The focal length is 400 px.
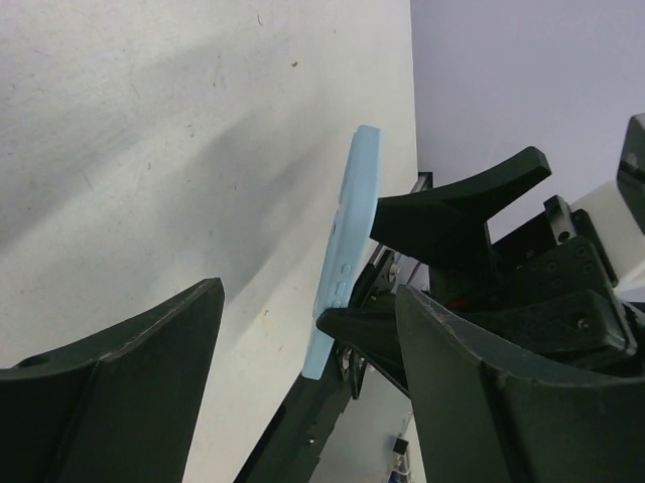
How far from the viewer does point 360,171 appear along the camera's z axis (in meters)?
0.164

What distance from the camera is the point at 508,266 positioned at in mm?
230

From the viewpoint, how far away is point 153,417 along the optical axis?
0.091m

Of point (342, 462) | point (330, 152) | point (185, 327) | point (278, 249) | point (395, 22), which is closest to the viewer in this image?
point (185, 327)

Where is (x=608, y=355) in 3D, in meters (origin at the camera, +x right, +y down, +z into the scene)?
(0.107, 0.041, 0.145)

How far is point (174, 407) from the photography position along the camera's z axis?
10.4 cm

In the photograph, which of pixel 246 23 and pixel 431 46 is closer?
pixel 246 23

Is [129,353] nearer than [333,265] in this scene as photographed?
Yes

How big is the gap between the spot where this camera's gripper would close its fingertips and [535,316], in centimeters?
9.5

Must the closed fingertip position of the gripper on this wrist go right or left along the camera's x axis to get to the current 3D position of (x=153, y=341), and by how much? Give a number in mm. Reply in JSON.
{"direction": "left", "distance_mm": 33}

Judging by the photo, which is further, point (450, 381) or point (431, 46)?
point (431, 46)

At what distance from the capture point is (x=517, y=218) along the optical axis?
0.699 meters

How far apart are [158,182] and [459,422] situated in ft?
0.658

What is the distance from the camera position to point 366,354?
0.204m

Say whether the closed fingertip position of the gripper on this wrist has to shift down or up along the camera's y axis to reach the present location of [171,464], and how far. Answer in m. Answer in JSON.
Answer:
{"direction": "down", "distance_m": 0.040}

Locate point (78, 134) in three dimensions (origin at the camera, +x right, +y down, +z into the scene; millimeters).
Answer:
(-112, -52, 181)

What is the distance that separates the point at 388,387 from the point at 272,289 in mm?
461

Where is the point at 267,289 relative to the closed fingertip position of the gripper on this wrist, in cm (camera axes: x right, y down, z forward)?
(-4.0, 2.0, 18.8)

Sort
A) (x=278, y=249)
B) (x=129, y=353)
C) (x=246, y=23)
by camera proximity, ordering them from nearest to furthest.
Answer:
(x=129, y=353) < (x=246, y=23) < (x=278, y=249)

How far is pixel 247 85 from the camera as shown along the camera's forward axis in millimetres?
273

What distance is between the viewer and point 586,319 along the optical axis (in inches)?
5.84

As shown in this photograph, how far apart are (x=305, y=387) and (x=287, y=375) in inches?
1.85

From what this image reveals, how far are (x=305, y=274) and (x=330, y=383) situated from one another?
16.9 centimetres

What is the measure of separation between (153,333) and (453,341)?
69mm

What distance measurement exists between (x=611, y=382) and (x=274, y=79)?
298 millimetres

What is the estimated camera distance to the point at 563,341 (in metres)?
0.149

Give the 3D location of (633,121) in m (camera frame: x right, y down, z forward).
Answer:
(0.137, -0.054, 0.171)
